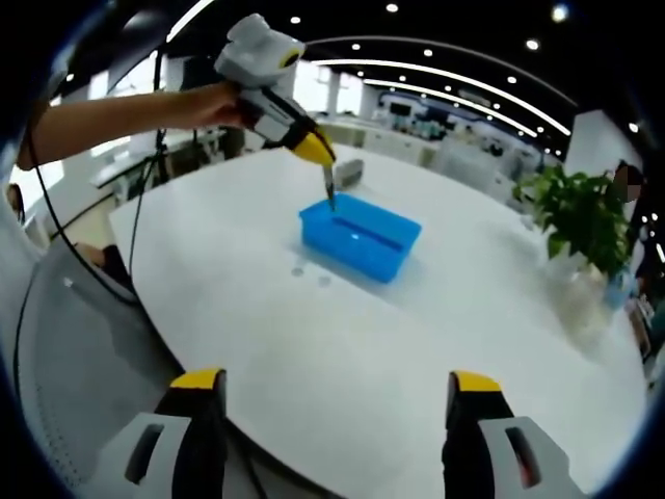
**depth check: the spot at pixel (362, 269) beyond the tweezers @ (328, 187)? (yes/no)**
yes

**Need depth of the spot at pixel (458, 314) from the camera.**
The camera sees the spot at pixel (458, 314) at a depth of 27.1 centimeters.

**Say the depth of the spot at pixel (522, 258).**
The camera sees the spot at pixel (522, 258) at a depth of 43.1 centimeters.

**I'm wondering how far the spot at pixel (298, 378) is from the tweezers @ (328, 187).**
The distance of the tweezers @ (328, 187) from the spot at pixel (298, 378) is about 22.2 centimeters.

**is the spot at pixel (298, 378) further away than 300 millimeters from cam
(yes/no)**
no

